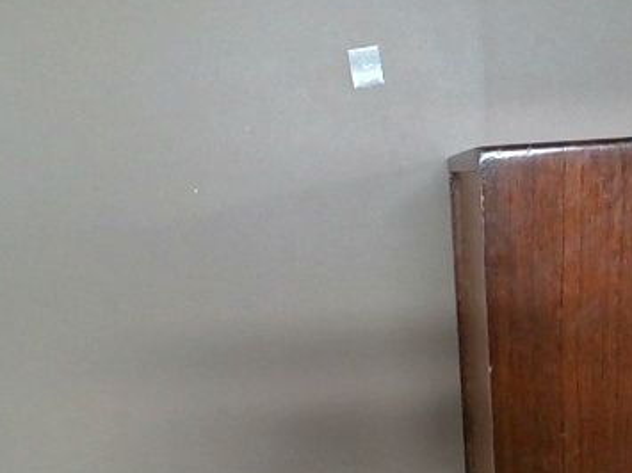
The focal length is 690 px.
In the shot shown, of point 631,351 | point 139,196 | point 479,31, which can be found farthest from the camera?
point 139,196

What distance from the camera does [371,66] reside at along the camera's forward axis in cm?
54.4

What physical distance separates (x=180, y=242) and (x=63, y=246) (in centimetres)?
9.6

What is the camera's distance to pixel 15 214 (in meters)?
0.583

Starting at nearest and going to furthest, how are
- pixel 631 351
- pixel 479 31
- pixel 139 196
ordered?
pixel 631 351
pixel 479 31
pixel 139 196

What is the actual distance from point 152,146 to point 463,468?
36.6 cm

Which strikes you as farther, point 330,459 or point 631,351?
point 330,459

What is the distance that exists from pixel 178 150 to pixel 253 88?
77 millimetres

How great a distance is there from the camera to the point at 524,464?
1.132 feet

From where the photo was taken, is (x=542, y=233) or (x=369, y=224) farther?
(x=369, y=224)

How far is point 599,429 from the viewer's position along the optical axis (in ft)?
1.114

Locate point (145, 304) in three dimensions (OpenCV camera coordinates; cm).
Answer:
(-13.8, 5.7, 57.8)

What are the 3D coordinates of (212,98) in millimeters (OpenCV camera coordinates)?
(-79, -107, 558)

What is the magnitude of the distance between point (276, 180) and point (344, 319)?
12.4cm

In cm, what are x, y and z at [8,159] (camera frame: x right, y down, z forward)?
(-24.3, -6.1, 57.9)

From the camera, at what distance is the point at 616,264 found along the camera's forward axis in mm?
332

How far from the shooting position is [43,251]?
58.3cm

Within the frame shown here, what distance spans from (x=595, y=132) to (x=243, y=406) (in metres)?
0.362

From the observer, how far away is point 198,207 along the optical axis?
0.567 metres

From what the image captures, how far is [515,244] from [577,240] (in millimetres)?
31

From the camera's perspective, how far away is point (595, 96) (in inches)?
20.74

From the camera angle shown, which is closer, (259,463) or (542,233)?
(542,233)

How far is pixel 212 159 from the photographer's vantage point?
1.845 feet
